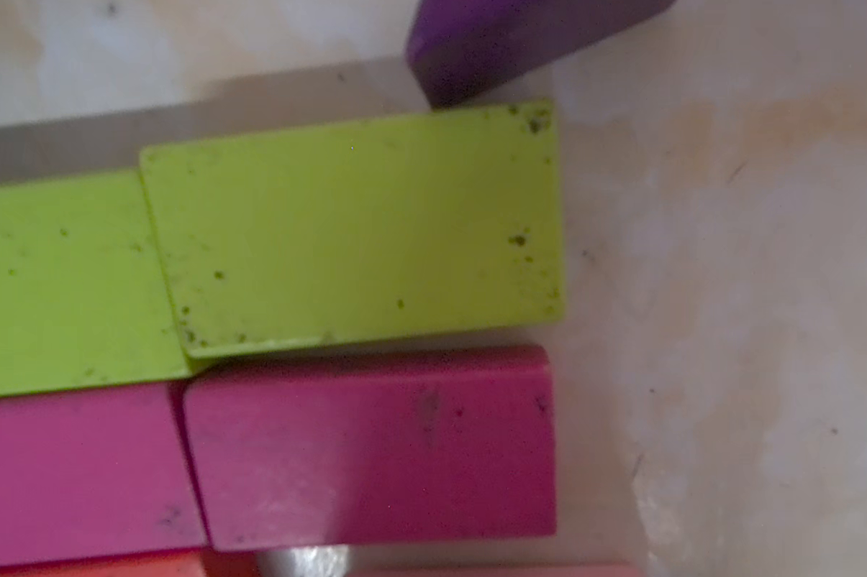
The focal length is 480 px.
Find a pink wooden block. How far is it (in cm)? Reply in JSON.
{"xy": [390, 448], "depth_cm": 8.0}
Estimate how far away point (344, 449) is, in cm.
8.0
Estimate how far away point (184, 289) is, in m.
0.074
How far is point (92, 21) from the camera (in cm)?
7.9
